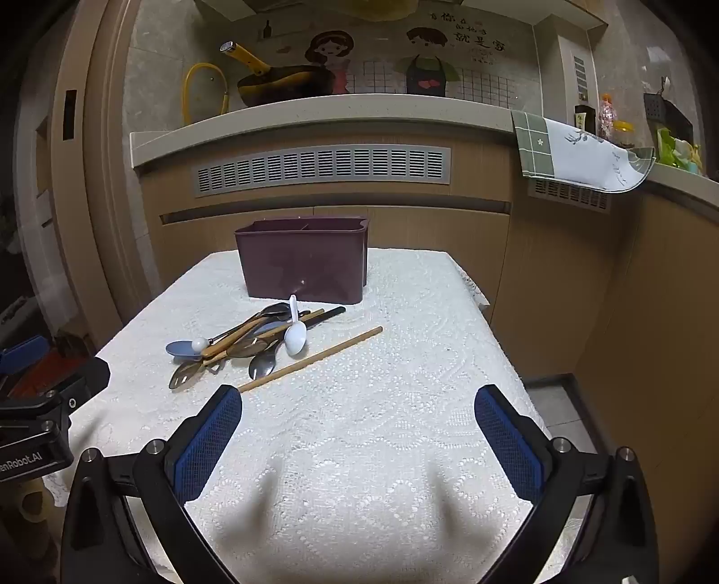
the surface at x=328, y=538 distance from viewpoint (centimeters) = 13
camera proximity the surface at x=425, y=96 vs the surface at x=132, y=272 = surface at x=425, y=96
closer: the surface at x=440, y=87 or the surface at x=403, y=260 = surface at x=403, y=260
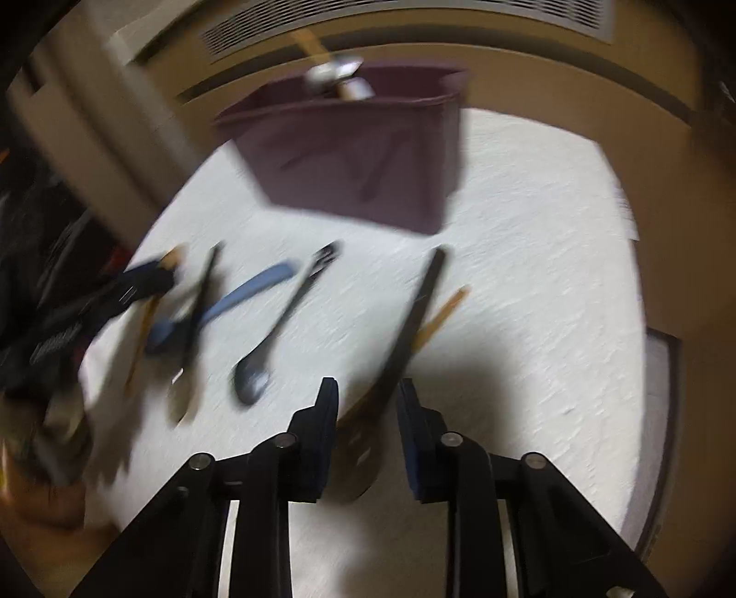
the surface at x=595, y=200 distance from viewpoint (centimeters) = 18
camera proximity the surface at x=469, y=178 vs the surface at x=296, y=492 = surface at x=296, y=492
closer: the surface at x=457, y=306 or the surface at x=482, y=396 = surface at x=482, y=396
